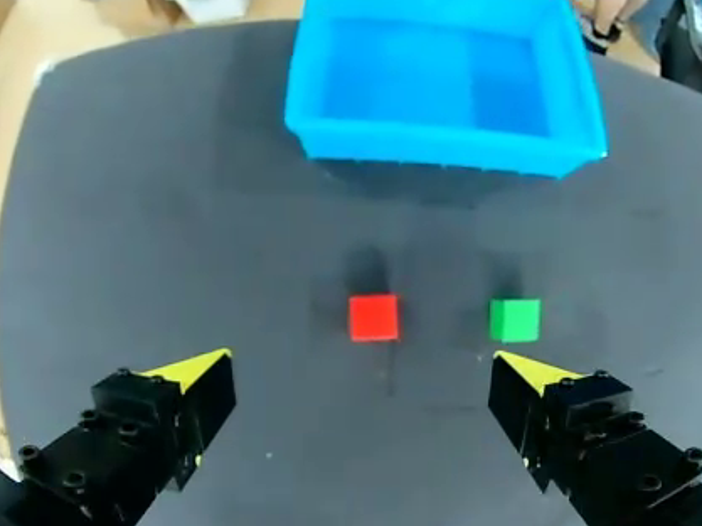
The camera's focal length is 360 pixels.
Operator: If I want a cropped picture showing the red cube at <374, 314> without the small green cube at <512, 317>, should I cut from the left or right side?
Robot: right
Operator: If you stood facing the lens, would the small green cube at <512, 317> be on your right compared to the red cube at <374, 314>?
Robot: no
